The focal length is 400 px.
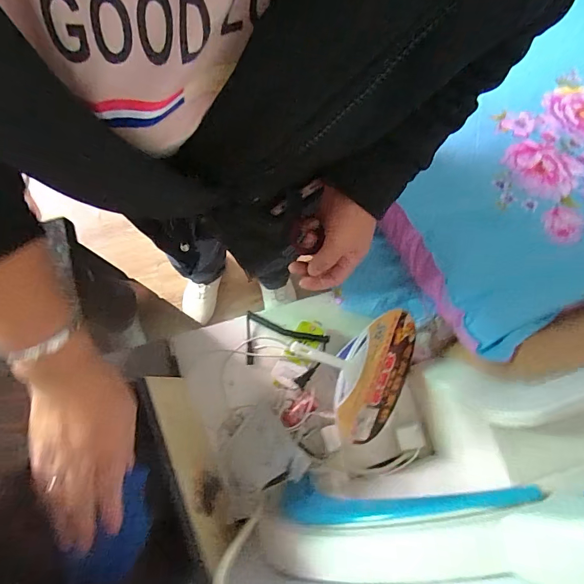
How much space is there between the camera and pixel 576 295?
23.66 inches

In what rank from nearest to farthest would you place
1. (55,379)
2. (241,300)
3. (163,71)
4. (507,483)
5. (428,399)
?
(163,71) < (55,379) < (507,483) < (428,399) < (241,300)

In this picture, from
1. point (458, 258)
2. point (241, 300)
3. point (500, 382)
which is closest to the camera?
point (500, 382)

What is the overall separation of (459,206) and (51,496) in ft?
2.08

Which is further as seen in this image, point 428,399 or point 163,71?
point 428,399

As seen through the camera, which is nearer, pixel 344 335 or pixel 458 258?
pixel 458 258

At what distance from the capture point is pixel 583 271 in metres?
0.60

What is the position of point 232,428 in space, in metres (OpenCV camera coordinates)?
(-0.103, 0.240, 0.698)

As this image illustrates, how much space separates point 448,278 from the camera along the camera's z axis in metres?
0.60

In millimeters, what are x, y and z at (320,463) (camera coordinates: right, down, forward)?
(48, 288, 669)

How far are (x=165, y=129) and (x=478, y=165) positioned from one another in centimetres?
56.7

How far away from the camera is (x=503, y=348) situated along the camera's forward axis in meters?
0.56

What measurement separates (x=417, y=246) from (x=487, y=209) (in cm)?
11.8

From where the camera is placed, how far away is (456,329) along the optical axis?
62.5 centimetres

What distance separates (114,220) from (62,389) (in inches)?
44.99

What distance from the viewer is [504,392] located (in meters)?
0.51

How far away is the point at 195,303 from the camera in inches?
46.94

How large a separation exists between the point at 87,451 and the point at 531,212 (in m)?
0.66

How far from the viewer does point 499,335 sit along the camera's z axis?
568 millimetres

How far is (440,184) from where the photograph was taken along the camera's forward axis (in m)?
0.65

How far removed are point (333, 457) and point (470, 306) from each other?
330mm

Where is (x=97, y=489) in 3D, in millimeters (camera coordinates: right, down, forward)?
(-173, 175, 355)

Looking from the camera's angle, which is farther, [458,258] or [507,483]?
[458,258]
